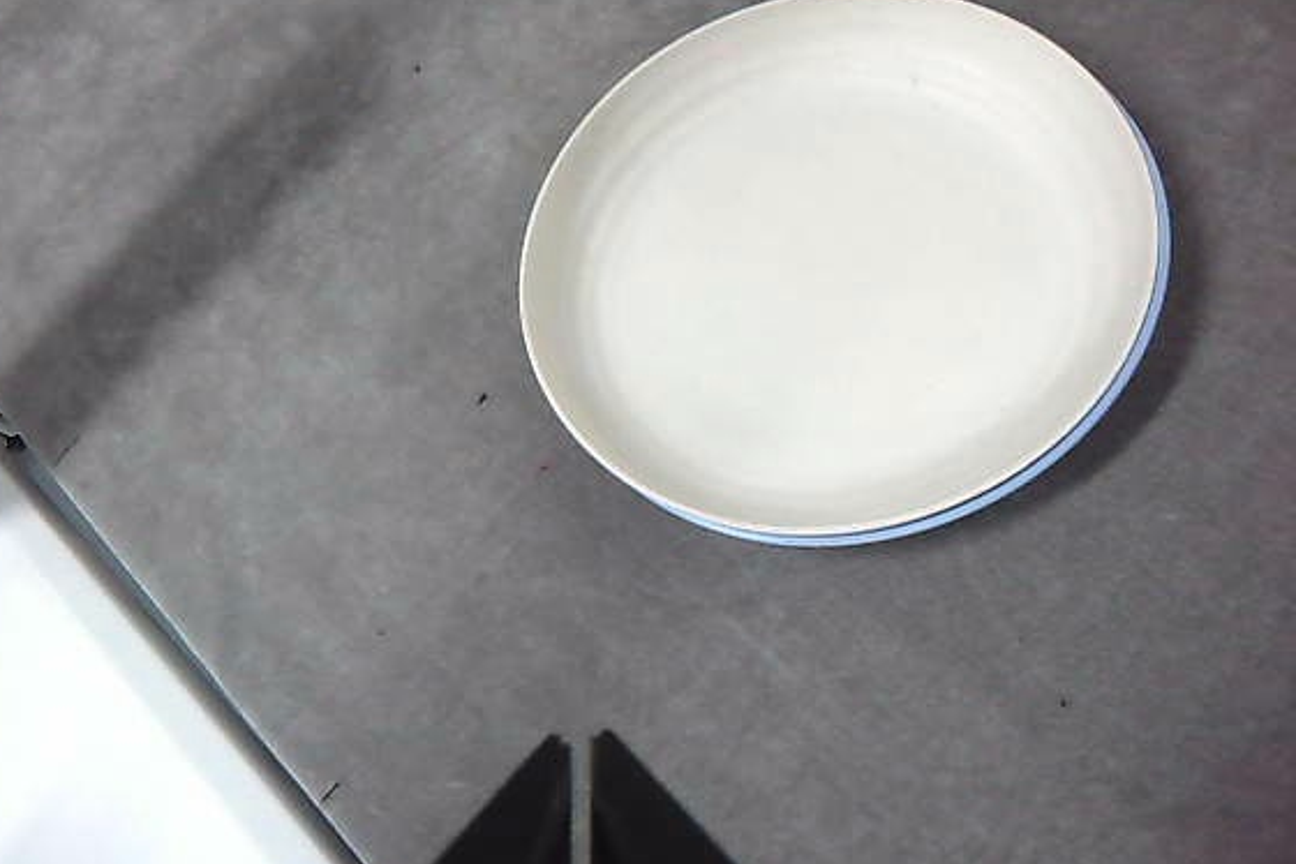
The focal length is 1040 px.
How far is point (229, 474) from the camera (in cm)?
44.2
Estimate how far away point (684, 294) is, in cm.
38.5
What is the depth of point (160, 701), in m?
0.412
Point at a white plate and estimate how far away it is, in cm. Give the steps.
Location: (846, 250)
Edge pixels: (627, 482), (1060, 49)
Span in the image = √((1060 − 627)² + (482 − 49)²) = 612 px
True span ≈ 19.9 cm
Distance from the camera = focal length × true span ÷ span in the image = 1040 × 19.9 ÷ 612 = 33.8 cm
